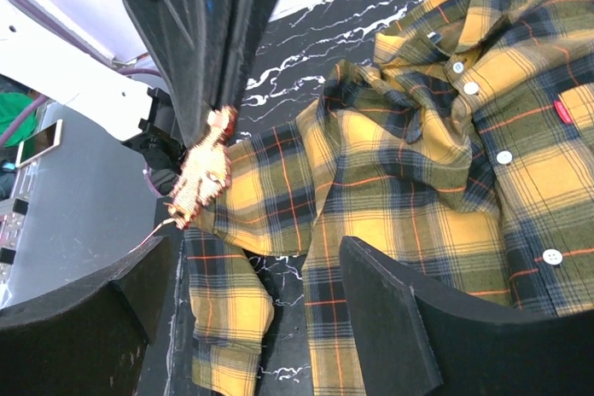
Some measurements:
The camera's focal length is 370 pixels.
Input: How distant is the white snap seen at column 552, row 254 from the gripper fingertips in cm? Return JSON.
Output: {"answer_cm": 28.9}
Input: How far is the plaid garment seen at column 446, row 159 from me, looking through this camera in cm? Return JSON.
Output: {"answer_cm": 35.7}
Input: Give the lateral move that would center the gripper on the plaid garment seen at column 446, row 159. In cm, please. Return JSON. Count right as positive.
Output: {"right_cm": 19.1}
